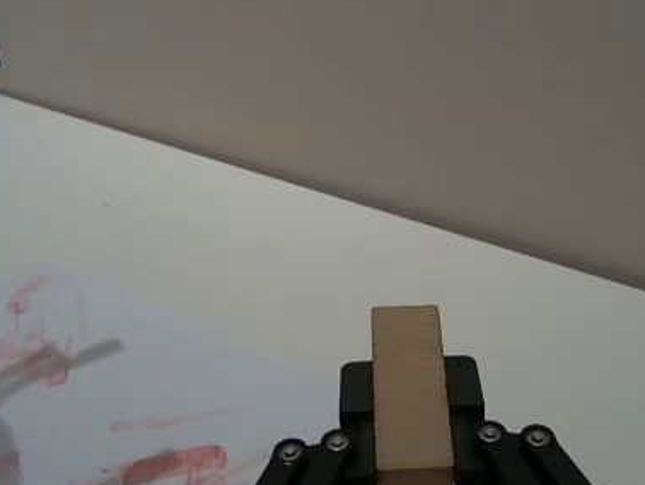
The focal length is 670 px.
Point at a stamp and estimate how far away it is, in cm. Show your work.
Position in the image: (410, 395)
Edge pixels: (372, 414), (448, 409)
Span in the image = sqrt((448 - 372)^2 + (414 - 409)^2) = 76 px
True span: about 1.7 cm
Depth = focal length * true span / span in the image = 670 * 1.7 / 76 = 15.0 cm
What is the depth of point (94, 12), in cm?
51.7
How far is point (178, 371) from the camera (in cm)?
32.5
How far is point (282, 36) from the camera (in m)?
0.450
